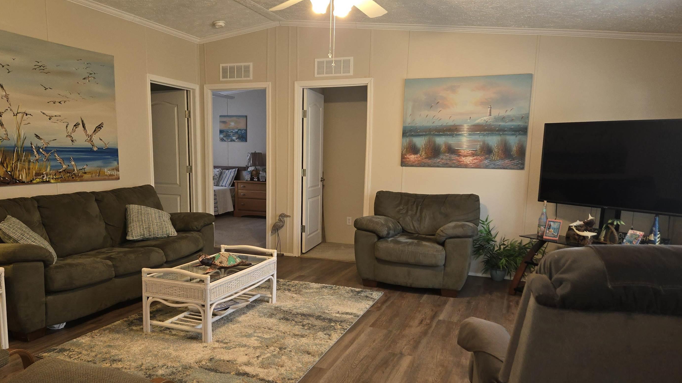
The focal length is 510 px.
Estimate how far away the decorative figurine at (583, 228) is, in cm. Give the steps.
Edge pixels: (565, 234), (596, 234)
Real size ≈ 25.6 cm
Apparent size = 596 − 565 = 31 px
Depth = focal length × real size / apparent size = 510 × 25.6 / 31 = 421.2 cm
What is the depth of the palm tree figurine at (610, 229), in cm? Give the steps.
Edge pixels: (598, 236), (623, 236)
Real size ≈ 21.0 cm
Apparent size = 623 − 598 = 25 px
Depth = focal length × real size / apparent size = 510 × 21.0 / 25 = 428.4 cm
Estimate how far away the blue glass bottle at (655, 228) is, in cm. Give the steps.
Edge pixels: (655, 214), (657, 244)
Real size ≈ 22.3 cm
Apparent size = √((657 − 655)² + (244 − 214)²) = 30 px
Depth = focal length × real size / apparent size = 510 × 22.3 / 30 = 379.1 cm
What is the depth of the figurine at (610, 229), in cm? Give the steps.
Edge pixels: (598, 234), (621, 234)
Real size ≈ 18.8 cm
Apparent size = 621 − 598 = 23 px
Depth = focal length × real size / apparent size = 510 × 18.8 / 23 = 416.9 cm
